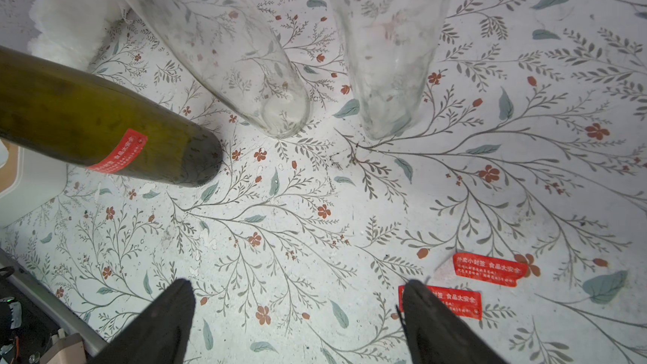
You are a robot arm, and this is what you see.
[INFO] TCP centering move for the bottle seen at (54, 109) (cm): left 17.5 and up 3.3
[INFO] lateral move to align with the red label seen at (134, 140) (cm): left 14.5
[INFO] gripper advance to level with the red label seen at (134, 140) (cm): 13.9
[INFO] gripper advance to level with the bottle seen at (54, 109) (cm): 10.9
